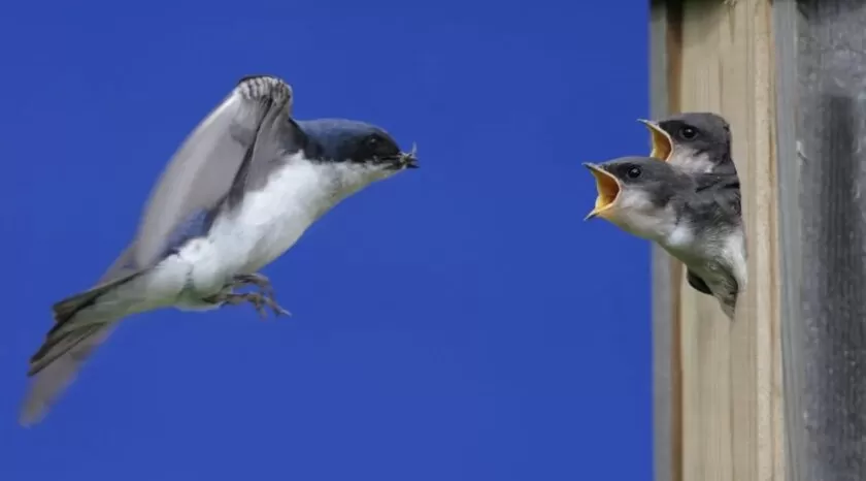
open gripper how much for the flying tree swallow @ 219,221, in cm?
5.3 centimeters
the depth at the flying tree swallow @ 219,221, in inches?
29.1 inches
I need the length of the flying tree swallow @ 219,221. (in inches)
5.0 inches
